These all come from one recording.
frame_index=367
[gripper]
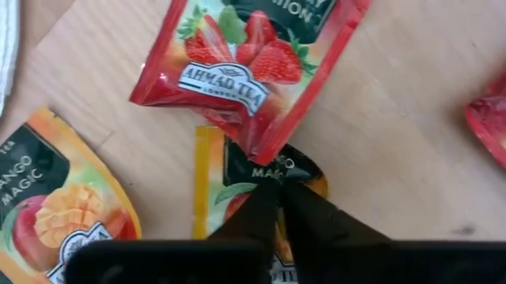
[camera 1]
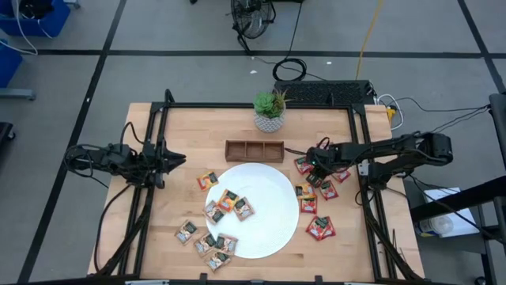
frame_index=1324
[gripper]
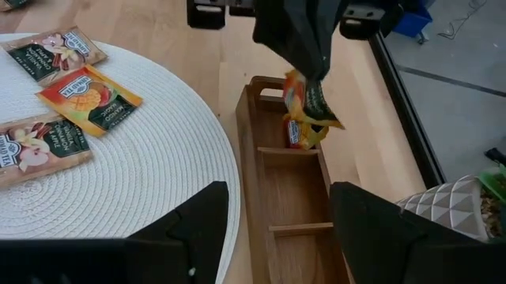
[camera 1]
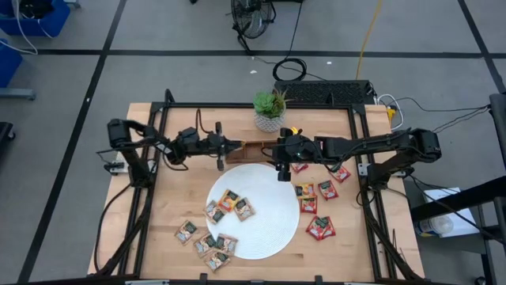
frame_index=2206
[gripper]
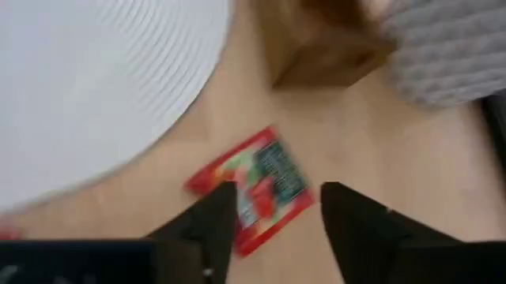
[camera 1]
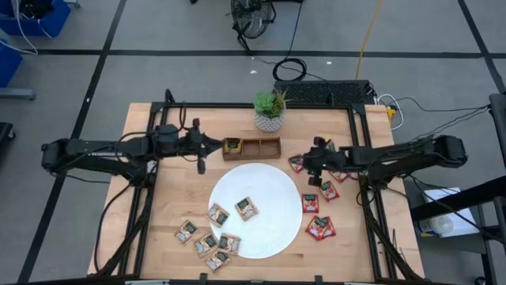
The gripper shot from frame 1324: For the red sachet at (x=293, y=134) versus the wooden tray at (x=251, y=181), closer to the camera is the wooden tray.
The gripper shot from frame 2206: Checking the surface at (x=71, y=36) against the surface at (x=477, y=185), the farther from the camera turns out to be the surface at (x=477, y=185).
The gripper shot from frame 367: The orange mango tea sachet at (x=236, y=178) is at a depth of 8.3 cm.
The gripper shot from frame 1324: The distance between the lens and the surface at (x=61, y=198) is 22.0 cm.
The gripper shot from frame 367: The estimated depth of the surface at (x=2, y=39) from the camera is 7.2 cm.
